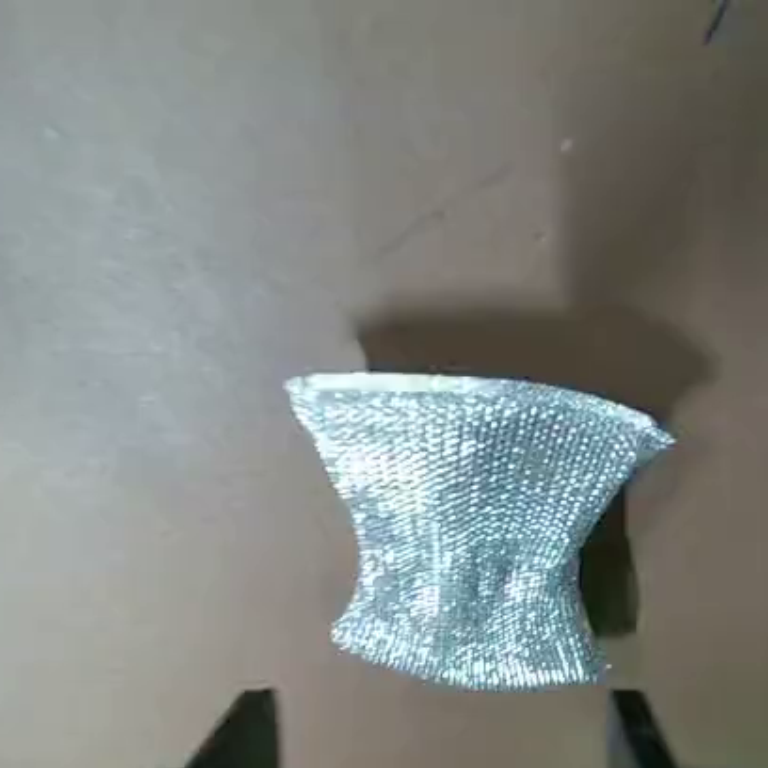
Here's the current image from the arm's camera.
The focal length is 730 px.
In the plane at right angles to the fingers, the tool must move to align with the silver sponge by 5 millimetres right and 43 millimetres up.
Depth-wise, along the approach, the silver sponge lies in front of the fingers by 36 millimetres.
